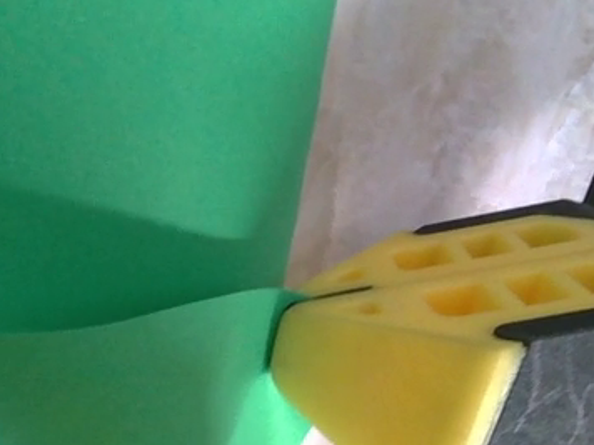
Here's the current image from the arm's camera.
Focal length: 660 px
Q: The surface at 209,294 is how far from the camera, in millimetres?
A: 115 millimetres
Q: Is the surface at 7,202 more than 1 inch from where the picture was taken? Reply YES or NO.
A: YES
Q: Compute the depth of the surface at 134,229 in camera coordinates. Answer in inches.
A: 3.8 inches
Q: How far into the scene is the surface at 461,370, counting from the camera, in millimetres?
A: 89 millimetres
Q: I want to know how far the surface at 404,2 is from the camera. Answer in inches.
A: 5.5 inches
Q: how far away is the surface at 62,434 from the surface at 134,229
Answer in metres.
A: 0.032 metres
